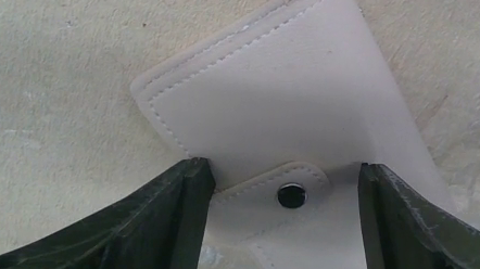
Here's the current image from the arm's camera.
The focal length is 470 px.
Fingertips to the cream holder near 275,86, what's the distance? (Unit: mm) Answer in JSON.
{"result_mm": 27}
